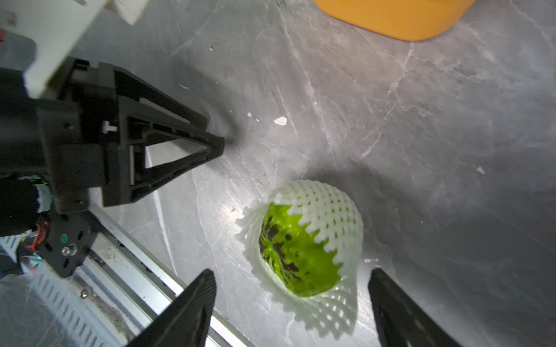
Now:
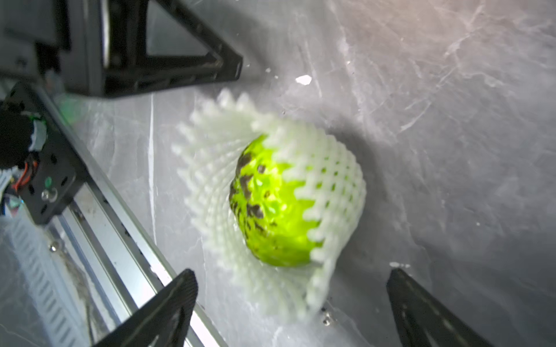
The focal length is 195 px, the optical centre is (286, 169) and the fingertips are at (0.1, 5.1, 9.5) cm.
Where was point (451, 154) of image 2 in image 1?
[399, 172]
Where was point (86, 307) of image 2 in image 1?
[126, 338]
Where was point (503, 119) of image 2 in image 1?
[433, 141]
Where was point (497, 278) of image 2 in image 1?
[437, 258]
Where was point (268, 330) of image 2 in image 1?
[281, 325]
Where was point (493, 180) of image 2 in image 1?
[429, 188]
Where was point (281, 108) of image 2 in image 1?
[265, 147]
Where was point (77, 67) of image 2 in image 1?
[113, 189]
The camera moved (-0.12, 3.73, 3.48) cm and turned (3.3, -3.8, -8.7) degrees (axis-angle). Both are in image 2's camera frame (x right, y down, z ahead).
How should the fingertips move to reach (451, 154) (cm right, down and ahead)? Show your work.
In image 1: (399, 172)
Lens distortion: small
With the camera's turn undone = (399, 172) rotated by (-3.3, 3.8, 8.7) degrees = (415, 202)
Shift in y = 202 - 154 = 48 px
Pixels from centre = 202 - 169 = 33 px
Depth = (focal length · move down - pixels from centre · move ahead) / shift = (195 · 3.73 - 33 · 3.48) / 48 = (727.35 - 114.84) / 48 = 612.51 / 48 = 12.8 cm
Right of the camera = (x - centre x) · depth / focal length = (451 - 286) · 12.8 / 195 = 10.8 cm
Down from the camera = (y - centre y) · depth / focal length = (154 - 169) · 12.8 / 195 = -1.0 cm
Offset = (right, down, depth) - fingertips = (10.8, -1.0, 12.8) - (0.1, 5.1, 9.5) = (10.7, -6.1, 3.3) cm
Between the fingers? no
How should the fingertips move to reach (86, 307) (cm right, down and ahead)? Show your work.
In image 1: (126, 338)
Lens distortion: small, but non-square pixels can throw off triangulation
Depth by eye ≈ 18.1 cm
Right of the camera ≈ -18.6 cm
Down from the camera ≈ 12.0 cm
Offset = (right, down, depth) - fingertips = (-18.6, 12.0, 18.1) - (0.1, 5.1, 9.5) = (-18.7, 6.9, 8.6) cm
Between the fingers? no
